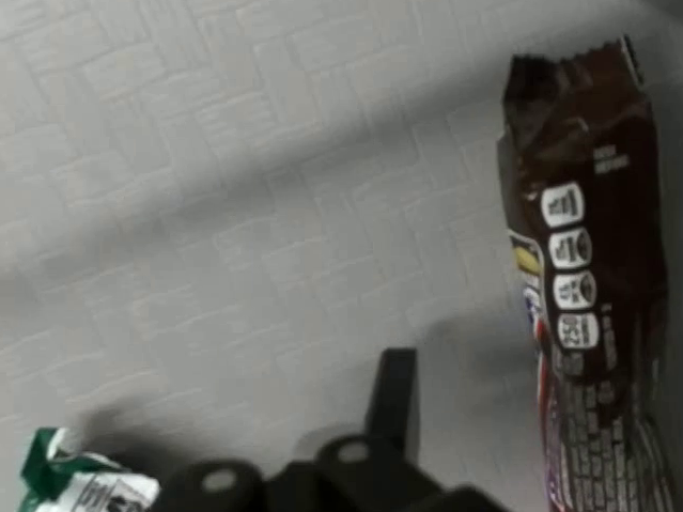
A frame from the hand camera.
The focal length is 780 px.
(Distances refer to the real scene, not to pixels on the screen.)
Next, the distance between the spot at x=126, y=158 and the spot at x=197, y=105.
~0.02 m
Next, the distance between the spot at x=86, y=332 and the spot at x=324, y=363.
~0.05 m
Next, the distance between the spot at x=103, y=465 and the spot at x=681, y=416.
~0.14 m
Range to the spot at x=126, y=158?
~0.17 m
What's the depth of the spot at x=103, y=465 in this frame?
~0.18 m
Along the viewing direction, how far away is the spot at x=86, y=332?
~0.19 m
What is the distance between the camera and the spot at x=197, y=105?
~0.17 m
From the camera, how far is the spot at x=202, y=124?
~0.17 m
